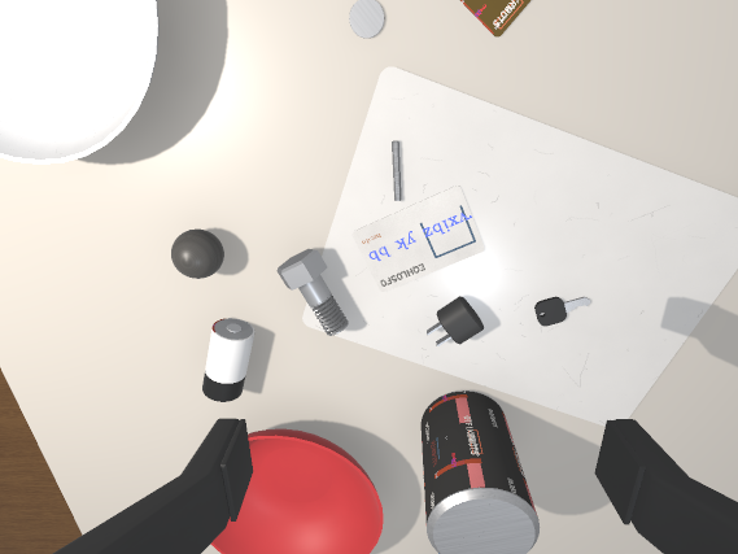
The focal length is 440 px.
est. distance the coin at <366, 17> to the spot at <318, 39>:
3 centimetres.
more distant: the can at <475, 484> or the plug at <457, 322>:
The plug.
lens-to-ball at <197, 253> distance:
31 centimetres.
